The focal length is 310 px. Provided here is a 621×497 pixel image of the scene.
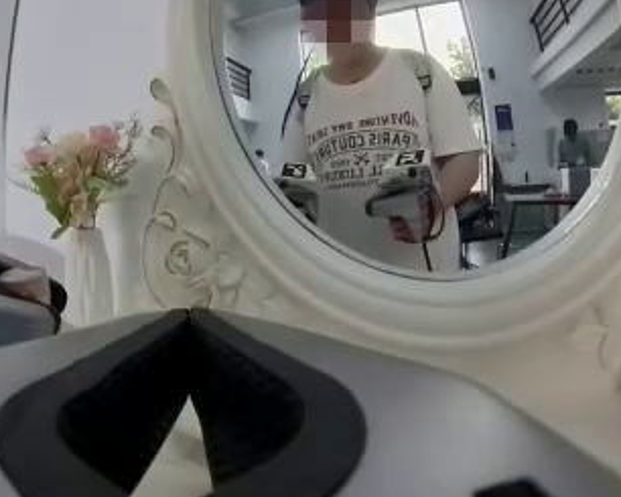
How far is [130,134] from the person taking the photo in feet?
1.111

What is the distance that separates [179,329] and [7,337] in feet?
0.356

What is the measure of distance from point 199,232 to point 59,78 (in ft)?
1.673

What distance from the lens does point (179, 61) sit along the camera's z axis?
0.293m

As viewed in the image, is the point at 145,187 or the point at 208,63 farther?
the point at 145,187

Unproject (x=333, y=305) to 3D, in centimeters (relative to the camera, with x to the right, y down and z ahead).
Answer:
(2.2, 5.2, 30.2)

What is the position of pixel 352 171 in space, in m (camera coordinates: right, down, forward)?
(0.043, -0.073, 0.308)

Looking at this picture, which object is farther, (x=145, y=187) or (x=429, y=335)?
(x=145, y=187)

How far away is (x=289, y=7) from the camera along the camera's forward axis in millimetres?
283

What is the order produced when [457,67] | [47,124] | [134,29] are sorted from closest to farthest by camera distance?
[457,67]
[134,29]
[47,124]

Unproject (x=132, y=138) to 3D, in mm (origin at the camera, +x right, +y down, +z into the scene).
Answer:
(-231, -141, 343)

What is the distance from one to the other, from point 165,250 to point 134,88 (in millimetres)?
243

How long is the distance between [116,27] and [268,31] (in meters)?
0.288

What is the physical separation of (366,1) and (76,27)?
1.869 feet

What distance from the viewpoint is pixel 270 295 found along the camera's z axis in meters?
0.330

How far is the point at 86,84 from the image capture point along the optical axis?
0.389 m

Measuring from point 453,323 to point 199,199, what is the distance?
0.273 m

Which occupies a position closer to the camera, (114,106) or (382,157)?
(382,157)

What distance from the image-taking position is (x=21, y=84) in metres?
0.511

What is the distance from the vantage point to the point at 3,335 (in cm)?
10.9

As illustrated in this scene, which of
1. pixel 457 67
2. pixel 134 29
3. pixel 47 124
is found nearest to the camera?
pixel 457 67

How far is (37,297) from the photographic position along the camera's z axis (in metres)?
0.133

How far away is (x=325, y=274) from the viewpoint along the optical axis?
296 millimetres
